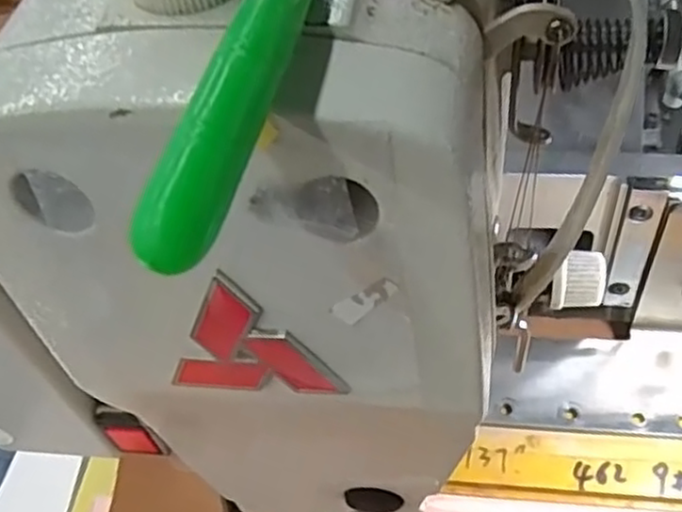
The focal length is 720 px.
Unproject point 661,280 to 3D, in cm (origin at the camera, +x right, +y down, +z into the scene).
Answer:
(14.7, 1.1, 31.8)

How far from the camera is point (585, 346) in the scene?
13.90 inches

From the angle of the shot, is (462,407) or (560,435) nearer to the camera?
(462,407)

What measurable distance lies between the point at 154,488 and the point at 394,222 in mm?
273

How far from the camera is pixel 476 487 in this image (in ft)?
1.028

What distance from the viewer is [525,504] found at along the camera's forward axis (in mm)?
310

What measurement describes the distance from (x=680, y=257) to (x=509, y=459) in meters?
0.118

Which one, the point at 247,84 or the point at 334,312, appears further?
the point at 334,312

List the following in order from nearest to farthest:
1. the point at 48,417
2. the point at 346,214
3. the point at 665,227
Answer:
the point at 346,214 < the point at 48,417 < the point at 665,227

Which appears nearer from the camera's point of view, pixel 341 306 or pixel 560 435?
pixel 341 306

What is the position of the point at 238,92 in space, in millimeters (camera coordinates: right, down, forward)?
(-13, -21, 94)

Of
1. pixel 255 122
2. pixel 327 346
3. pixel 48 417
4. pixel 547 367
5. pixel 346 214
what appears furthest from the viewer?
pixel 547 367

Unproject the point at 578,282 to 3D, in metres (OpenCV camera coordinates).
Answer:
(0.073, 0.008, 0.217)

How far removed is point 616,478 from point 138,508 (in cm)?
22.1

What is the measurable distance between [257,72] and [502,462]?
0.264m

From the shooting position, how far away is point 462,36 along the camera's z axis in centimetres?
12.2

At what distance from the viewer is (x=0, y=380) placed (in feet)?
0.621

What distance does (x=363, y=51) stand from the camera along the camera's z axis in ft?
0.375

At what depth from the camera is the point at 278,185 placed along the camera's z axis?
0.374 ft

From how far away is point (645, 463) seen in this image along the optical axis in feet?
1.010

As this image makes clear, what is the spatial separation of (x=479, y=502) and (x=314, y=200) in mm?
239

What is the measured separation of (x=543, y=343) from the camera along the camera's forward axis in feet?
1.166
